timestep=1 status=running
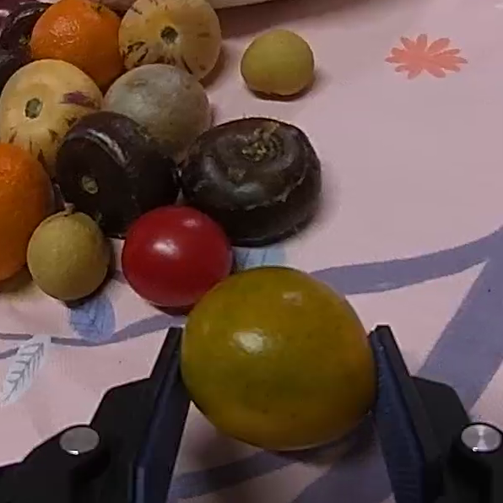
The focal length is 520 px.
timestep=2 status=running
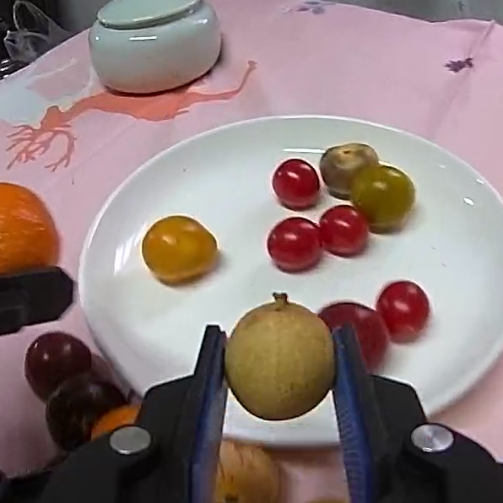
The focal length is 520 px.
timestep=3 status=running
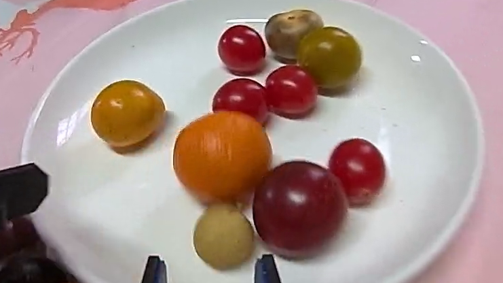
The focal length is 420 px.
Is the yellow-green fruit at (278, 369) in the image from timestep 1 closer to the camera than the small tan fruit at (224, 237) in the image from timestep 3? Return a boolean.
true
